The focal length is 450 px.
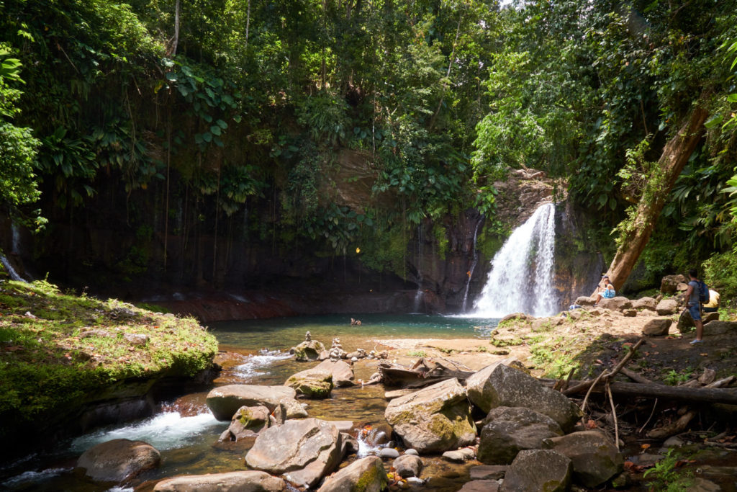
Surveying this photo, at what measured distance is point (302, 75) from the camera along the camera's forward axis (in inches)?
759

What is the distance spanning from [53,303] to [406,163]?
15440 mm

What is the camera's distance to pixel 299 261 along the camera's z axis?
21.5 metres

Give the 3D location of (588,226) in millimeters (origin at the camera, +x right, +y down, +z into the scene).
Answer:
(8128, -718, 16531)

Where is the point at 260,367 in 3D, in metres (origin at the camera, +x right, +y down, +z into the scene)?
(-2.22, 2.48, 9.17)

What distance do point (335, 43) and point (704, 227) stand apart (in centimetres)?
1461

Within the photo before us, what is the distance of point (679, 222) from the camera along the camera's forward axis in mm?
11984

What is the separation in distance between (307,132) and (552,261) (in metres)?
11.6

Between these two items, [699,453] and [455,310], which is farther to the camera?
[455,310]

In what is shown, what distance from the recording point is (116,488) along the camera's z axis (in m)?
4.33

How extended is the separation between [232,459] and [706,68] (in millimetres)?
11597

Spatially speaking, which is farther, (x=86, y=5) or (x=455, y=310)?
(x=455, y=310)

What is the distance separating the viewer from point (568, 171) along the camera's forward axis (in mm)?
16047

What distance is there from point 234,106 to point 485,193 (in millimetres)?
11696

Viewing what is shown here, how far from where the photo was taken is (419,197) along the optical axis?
2105 cm

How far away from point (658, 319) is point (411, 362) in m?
4.39

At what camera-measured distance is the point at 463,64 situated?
79.4 ft

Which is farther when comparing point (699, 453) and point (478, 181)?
point (478, 181)

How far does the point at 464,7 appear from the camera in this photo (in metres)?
22.9

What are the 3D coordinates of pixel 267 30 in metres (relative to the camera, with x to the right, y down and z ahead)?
(-4.15, -8.84, 18.36)

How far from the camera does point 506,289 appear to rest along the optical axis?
64.0ft

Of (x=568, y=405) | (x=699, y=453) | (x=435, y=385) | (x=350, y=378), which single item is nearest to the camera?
(x=699, y=453)

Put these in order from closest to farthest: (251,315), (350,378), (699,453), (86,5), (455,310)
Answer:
(699,453), (350,378), (86,5), (251,315), (455,310)
